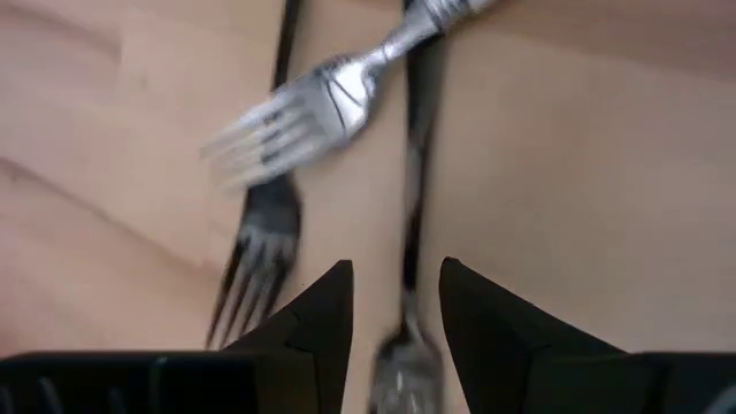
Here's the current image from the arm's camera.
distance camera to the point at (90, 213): 18.4 centimeters
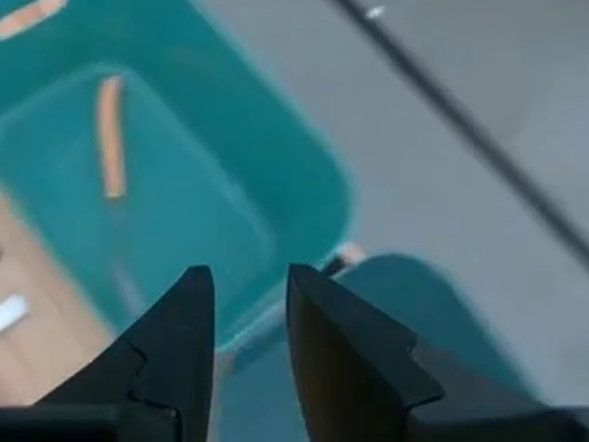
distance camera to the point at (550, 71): 192.4 centimeters
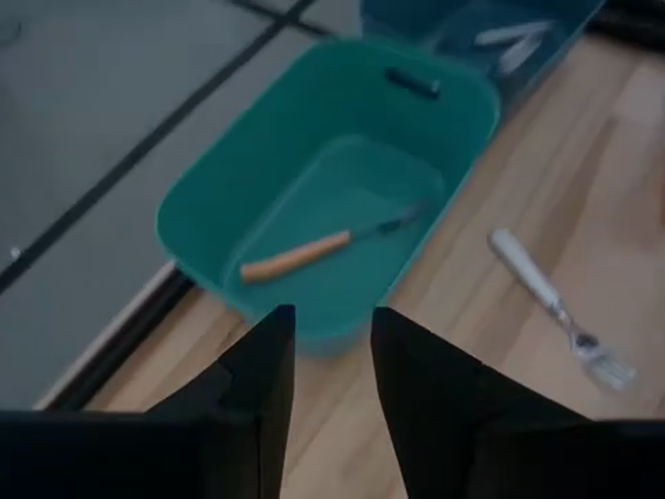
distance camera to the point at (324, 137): 49.2 centimeters
